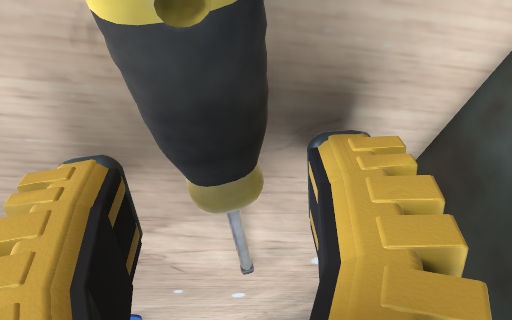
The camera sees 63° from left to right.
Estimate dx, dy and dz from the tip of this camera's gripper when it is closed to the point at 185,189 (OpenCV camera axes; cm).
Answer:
(-1.9, -0.2, 5.5)

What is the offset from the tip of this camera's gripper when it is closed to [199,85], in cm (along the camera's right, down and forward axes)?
(-0.1, -2.8, -3.5)

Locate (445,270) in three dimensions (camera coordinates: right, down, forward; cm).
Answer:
(3.5, 2.0, 7.7)

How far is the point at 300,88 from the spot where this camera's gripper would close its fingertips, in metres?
0.045

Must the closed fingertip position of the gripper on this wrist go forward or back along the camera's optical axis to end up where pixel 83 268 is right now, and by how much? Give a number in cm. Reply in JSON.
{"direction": "back", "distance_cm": 3.5}

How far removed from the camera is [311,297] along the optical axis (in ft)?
1.045

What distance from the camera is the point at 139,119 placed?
0.134 meters

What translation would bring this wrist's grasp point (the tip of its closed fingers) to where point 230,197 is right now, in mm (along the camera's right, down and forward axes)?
(2, -2, 16)

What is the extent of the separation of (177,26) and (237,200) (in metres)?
0.075

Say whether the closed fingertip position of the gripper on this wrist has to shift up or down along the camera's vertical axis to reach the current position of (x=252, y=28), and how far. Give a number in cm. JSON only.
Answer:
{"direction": "up", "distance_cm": 3.8}

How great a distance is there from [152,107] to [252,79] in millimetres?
22

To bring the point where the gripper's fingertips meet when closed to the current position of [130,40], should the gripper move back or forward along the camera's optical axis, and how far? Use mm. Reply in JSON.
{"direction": "back", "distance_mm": 47}

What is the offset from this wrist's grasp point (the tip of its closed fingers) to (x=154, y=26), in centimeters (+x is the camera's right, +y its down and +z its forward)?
(-0.6, -3.6, -4.9)

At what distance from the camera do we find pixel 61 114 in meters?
0.129

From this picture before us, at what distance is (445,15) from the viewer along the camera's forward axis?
0.111m

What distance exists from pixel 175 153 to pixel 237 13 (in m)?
0.043

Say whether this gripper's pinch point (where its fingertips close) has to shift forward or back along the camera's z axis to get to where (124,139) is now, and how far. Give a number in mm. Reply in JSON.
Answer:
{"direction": "forward", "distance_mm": 25}

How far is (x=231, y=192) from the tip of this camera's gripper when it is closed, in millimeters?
14

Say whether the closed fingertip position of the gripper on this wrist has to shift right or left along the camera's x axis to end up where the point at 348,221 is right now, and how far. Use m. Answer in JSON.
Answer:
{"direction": "right", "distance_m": 0.029}

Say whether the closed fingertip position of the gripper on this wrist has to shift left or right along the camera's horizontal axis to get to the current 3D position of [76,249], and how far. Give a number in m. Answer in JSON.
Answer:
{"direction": "left", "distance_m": 0.027}
